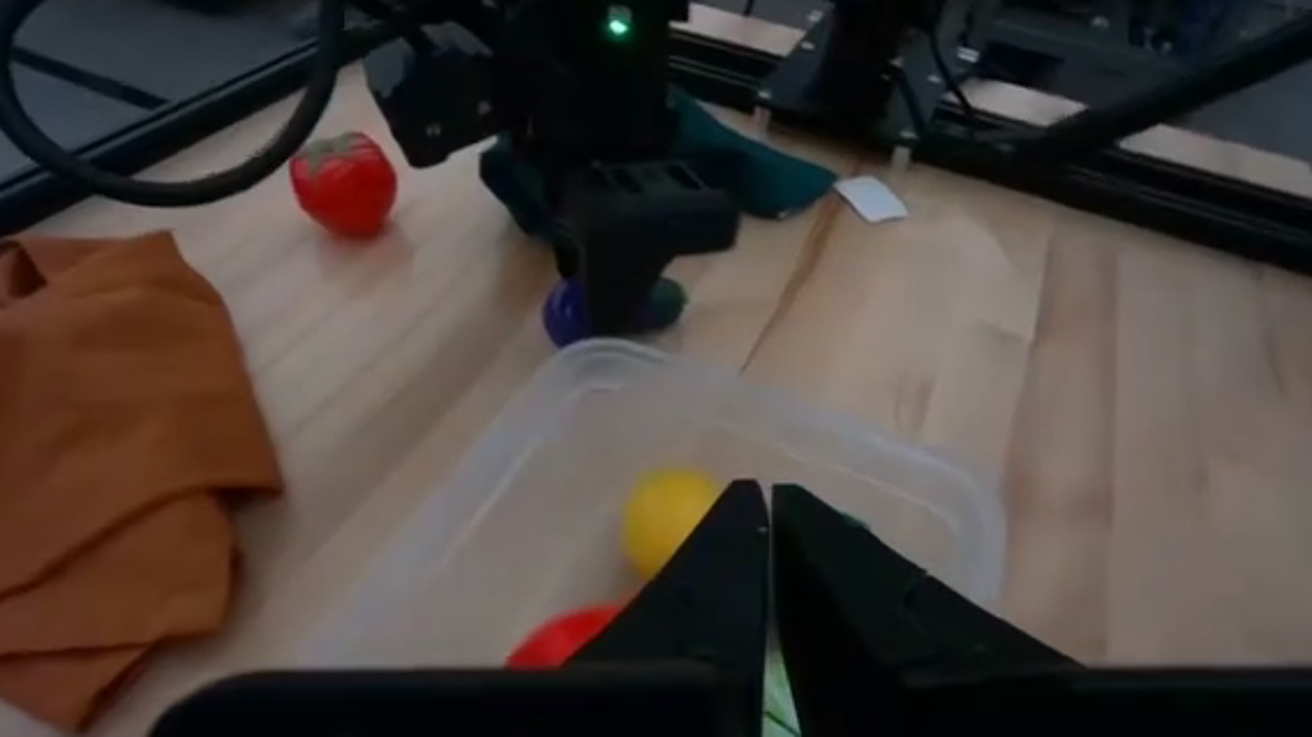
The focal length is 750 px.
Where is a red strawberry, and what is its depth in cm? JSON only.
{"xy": [345, 181], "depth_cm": 39.9}
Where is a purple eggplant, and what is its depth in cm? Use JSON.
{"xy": [567, 315], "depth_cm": 36.3}
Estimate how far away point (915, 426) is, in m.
0.368
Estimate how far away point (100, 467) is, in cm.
27.3
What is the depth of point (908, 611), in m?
0.067
